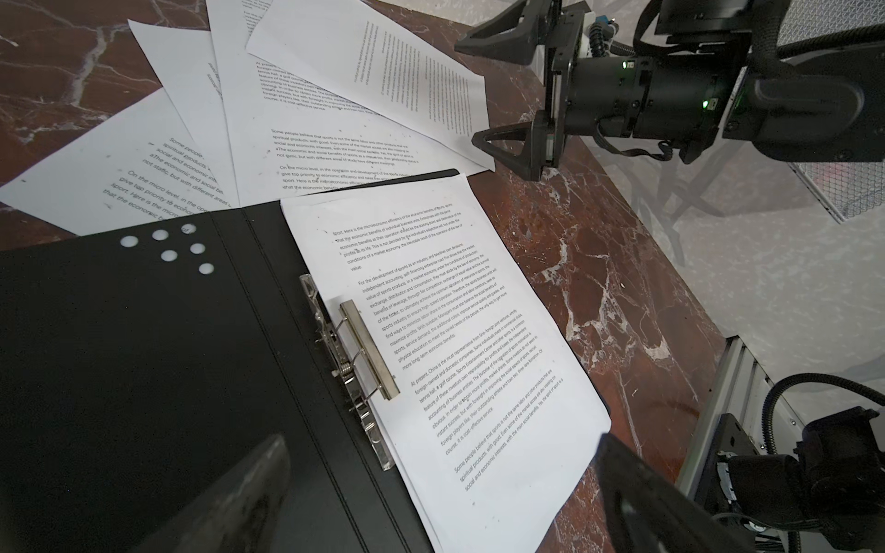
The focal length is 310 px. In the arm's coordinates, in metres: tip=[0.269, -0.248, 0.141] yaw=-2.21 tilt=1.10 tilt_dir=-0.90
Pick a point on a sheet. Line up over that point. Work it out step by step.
Sheet: at (496, 421)
Where the gripper would land: (341, 473)
Gap right in the picture ≈ 0.120 m
Gap up in the picture ≈ 0.035 m
Picture right, in the arm's axes = (cos(yaw), sin(yaw)) = (cos(-2.21), sin(-2.21)) = (-0.597, -0.803)
Picture up, in the arm's axes = (-sin(yaw), cos(yaw)) = (0.803, -0.597)
Move = gap right × picture right + gap up × picture up = 0.120 × (-0.597, -0.803) + 0.035 × (0.803, -0.597) = (-0.044, -0.117) m
Goal = tip + move = (0.269, -0.248) + (-0.044, -0.117) = (0.225, -0.365) m
Length of the move = √((-0.044)² + (-0.117)²) = 0.125 m
Lined up before the move (within 0.02 m)? 0.125 ≥ 0.02, so no
